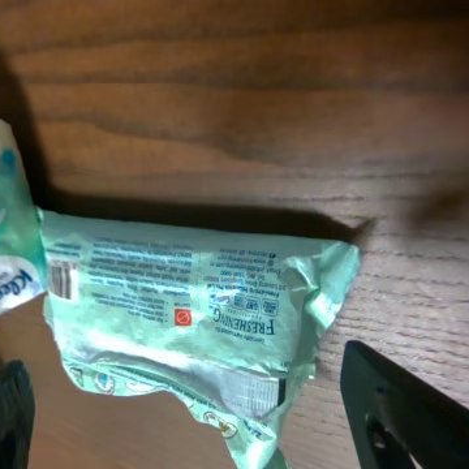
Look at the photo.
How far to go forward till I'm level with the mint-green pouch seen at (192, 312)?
Something like 0.034 meters.
